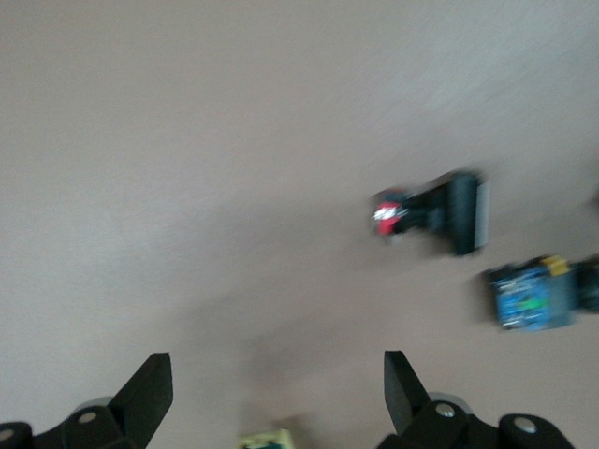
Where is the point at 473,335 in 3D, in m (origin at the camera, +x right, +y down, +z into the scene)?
(0.119, 0.076, 0.251)

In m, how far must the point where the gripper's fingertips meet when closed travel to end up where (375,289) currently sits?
0.113

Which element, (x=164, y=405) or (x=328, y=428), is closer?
(x=164, y=405)

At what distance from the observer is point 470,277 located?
0.798ft

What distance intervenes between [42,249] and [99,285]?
0.189 ft

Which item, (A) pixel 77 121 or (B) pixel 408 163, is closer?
(B) pixel 408 163

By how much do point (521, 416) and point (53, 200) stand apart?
328 mm

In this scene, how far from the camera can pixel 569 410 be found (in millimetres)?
250

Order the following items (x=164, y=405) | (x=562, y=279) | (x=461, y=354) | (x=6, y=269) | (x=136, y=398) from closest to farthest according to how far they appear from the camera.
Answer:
(x=136, y=398)
(x=164, y=405)
(x=562, y=279)
(x=461, y=354)
(x=6, y=269)

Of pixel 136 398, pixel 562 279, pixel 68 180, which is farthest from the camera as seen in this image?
pixel 68 180

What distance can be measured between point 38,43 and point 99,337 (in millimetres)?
234

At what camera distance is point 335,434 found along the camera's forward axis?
28.4 centimetres

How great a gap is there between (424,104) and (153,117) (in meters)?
0.188

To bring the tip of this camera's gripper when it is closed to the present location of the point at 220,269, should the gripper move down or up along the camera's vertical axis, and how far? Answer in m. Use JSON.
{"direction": "up", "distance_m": 0.027}

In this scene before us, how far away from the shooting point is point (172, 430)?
31.0cm

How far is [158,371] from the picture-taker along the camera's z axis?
0.136 meters

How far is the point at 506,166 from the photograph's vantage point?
0.227 meters

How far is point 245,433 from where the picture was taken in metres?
0.298

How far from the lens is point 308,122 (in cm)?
24.2

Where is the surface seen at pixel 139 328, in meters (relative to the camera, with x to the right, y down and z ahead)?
(-0.133, 0.085, 0.296)

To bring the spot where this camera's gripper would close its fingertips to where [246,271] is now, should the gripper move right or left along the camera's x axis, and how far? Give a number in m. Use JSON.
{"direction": "left", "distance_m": 0.030}

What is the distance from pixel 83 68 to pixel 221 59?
0.107m

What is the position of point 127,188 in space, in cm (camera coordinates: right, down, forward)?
(-13.2, -2.9, 27.4)

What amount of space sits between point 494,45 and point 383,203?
0.115m

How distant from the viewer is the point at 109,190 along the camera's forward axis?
0.277 m

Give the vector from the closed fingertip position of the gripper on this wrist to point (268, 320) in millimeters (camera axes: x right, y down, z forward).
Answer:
(-15, 12, 111)
